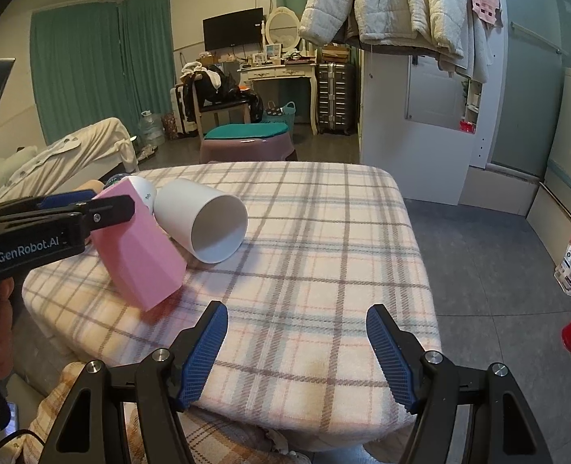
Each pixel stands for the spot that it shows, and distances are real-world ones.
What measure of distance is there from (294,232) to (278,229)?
1.9 cm

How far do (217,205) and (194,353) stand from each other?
183 mm

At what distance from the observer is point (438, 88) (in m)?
1.010

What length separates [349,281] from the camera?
8.45 inches

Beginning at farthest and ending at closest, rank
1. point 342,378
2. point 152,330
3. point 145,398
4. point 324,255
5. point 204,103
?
point 204,103 > point 324,255 > point 152,330 > point 342,378 > point 145,398

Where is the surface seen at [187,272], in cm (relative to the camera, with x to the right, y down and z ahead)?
(-10.1, 4.1, 24.1)

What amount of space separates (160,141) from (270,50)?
5.330ft

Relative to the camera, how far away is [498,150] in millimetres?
931

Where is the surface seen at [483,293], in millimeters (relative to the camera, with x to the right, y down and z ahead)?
(762, 233, 712)

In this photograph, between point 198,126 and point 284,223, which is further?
point 198,126

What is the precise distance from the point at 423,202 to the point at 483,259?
48.7cm

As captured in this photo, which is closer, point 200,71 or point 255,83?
point 200,71

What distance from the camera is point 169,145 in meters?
2.491

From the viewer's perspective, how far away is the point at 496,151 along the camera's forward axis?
0.941m

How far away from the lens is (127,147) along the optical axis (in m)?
1.481

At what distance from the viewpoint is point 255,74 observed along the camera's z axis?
79.75 inches

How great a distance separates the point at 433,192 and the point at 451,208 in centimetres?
14.3

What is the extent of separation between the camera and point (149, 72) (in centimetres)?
257.3

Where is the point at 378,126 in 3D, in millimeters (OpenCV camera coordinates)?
(436, -509, 1052)

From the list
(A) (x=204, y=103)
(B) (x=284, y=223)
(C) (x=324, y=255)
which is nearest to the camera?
(C) (x=324, y=255)

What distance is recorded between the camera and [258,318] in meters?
0.193

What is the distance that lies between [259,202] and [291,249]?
10.7 cm

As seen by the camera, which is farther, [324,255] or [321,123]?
[321,123]
